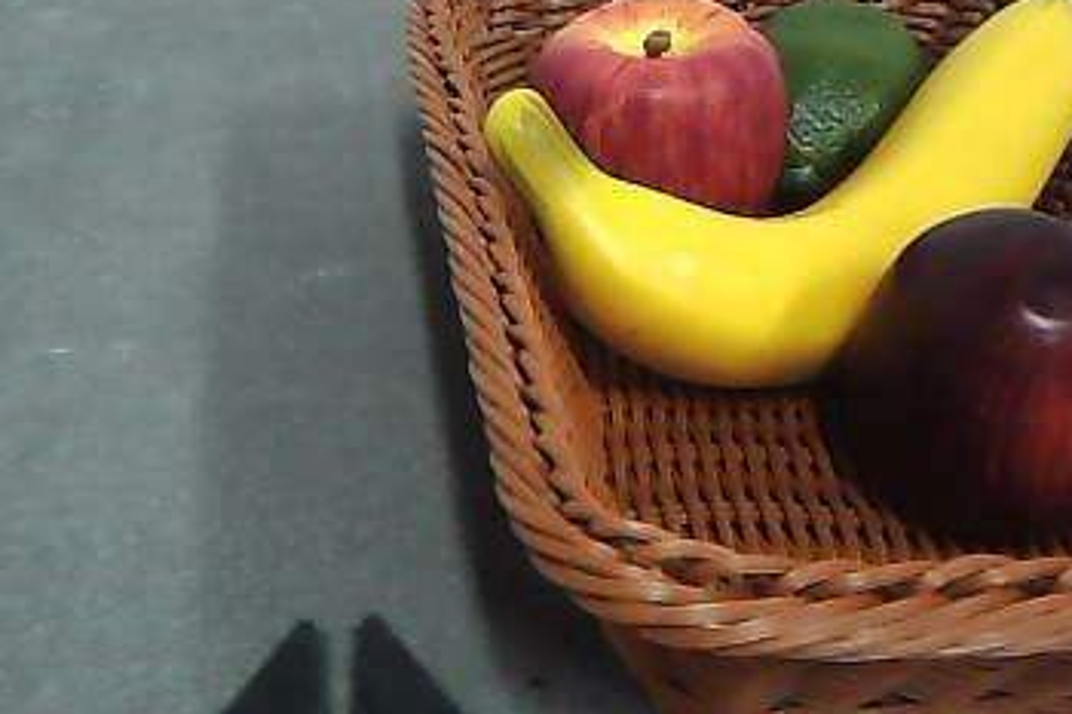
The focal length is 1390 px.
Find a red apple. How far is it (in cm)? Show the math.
Position in the image: (669, 87)
Edges: (541, 49), (786, 127)
Size in pixels = √((786 - 541)² + (127 - 49)²) = 257 px
Actual size ≈ 6.5 cm
Depth = focal length × actual size / size in pixels = 1390 × 6.5 / 257 = 35.2 cm
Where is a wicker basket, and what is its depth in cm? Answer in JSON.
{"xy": [770, 602], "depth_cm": 20.8}
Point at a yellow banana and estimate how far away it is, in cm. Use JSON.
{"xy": [696, 292], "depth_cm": 30.6}
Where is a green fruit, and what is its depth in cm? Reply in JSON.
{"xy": [853, 62], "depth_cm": 38.3}
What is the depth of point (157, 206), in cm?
43.2
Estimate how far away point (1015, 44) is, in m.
0.369
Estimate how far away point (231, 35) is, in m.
0.556
